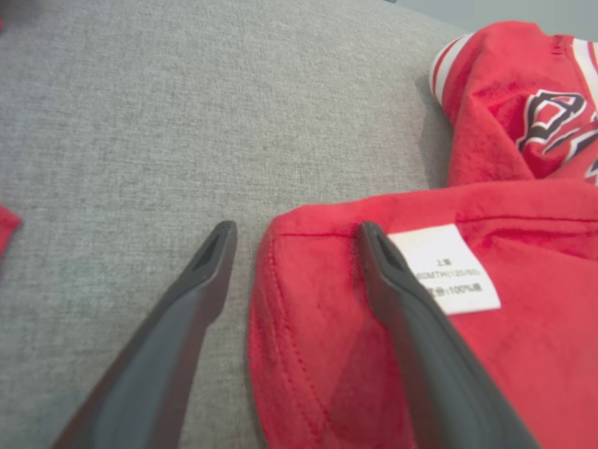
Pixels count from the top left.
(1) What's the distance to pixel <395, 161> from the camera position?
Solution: About 15.5cm
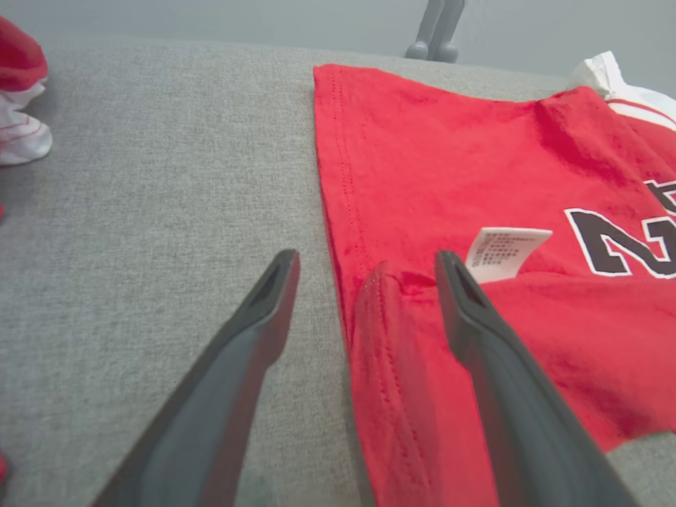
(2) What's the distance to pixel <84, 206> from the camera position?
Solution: About 15.3cm
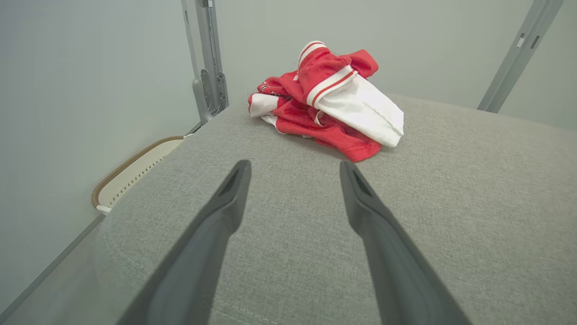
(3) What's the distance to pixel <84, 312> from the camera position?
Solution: About 43.1cm
